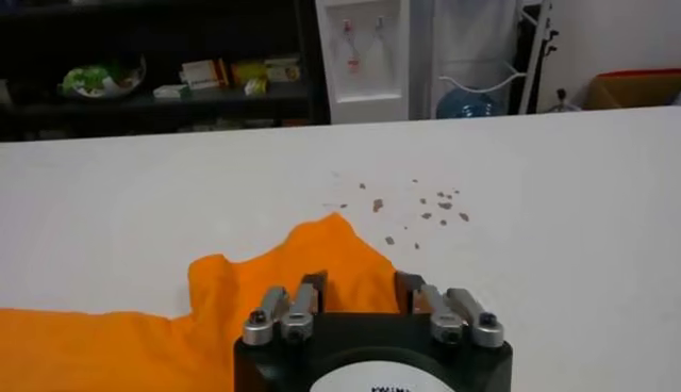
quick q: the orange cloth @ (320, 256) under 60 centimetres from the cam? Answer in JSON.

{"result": true}

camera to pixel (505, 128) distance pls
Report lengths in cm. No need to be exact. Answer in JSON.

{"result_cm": 37}

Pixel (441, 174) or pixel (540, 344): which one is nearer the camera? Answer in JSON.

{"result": "pixel (540, 344)"}

